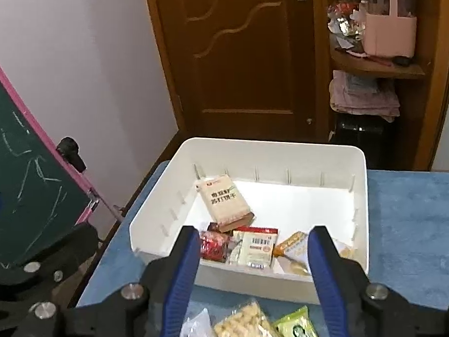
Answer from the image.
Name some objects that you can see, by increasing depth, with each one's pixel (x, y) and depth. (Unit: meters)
- red snack packet: [214, 244], 0.414 m
- beige cracker package: [225, 205], 0.494 m
- white plastic bin: [289, 188], 0.535 m

